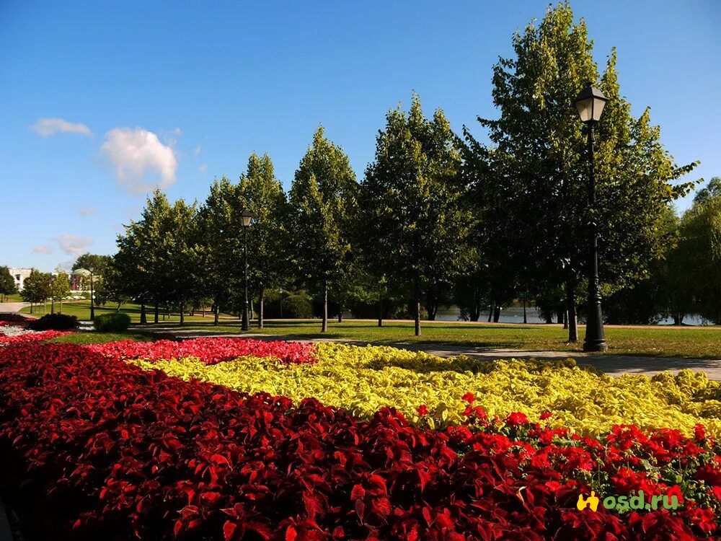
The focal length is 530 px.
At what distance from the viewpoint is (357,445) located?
126 inches

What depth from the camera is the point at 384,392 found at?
571 cm

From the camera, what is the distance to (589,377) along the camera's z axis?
693cm

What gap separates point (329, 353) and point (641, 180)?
993cm

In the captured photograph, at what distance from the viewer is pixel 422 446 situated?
3.24 m

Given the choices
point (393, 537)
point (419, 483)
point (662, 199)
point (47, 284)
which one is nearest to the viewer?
point (393, 537)

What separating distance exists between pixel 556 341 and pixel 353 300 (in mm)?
22525

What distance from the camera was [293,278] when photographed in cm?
2725

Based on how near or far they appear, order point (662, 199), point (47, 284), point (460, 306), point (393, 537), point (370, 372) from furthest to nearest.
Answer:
point (460, 306) → point (47, 284) → point (662, 199) → point (370, 372) → point (393, 537)

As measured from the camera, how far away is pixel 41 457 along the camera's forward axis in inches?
145

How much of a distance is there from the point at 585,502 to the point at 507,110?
49.9ft

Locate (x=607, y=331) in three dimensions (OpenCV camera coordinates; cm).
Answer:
(1075, 265, 2295)

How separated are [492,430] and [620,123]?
14.1 m

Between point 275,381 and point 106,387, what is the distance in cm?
203

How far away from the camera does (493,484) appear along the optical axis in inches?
97.9

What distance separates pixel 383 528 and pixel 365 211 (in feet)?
62.3

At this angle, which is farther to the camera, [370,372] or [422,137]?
[422,137]

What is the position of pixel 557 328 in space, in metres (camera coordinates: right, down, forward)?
(10.02, 2.95, 26.80)

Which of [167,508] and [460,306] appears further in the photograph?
[460,306]

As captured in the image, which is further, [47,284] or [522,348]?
[47,284]

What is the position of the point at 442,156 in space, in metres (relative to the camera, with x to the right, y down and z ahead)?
(3.32, -4.64, 21.41)

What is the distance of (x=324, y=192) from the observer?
25719 mm

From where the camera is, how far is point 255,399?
4.58 m
